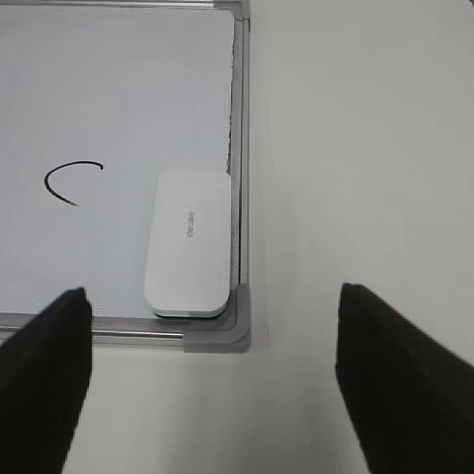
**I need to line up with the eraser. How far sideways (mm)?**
left by 15 millimetres

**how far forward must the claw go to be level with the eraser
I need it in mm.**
approx. 241 millimetres

